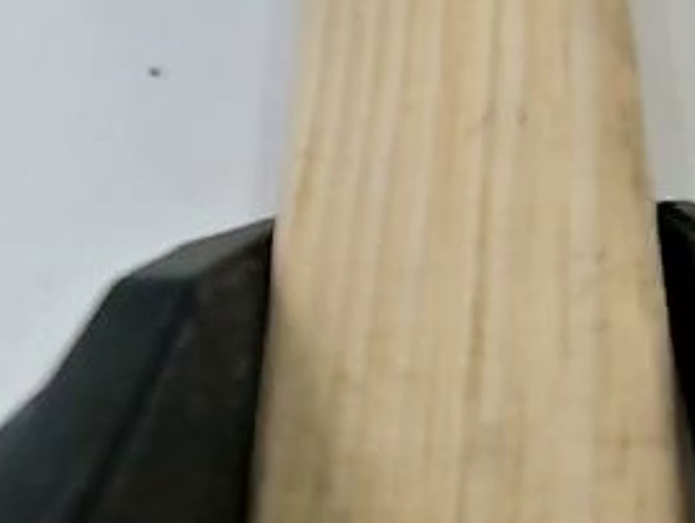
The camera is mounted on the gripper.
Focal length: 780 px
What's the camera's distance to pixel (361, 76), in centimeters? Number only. 9
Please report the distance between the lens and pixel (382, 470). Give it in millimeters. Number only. 76
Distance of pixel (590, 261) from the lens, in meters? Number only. 0.08
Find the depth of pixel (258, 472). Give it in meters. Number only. 0.08
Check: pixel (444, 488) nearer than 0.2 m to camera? yes
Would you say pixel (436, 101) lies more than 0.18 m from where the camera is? no
